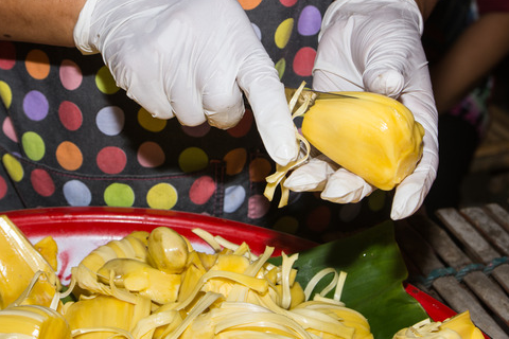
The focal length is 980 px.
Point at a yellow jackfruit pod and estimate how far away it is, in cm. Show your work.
Position in the image: (366, 136)
Edges: (308, 109), (419, 159)
Size in the image = sqrt((419 - 308)^2 + (159 - 109)^2) = 122 px
Physical size ≈ 8.0 cm
Depth = focal length * physical size / size in the image = 980 * 8.0 / 122 = 64.3 cm
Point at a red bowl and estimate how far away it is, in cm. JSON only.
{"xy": [80, 241], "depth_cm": 73.6}
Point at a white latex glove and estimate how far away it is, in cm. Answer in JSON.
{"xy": [380, 68], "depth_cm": 70.0}
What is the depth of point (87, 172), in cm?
81.4
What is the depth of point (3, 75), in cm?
80.6
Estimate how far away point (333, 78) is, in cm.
75.7
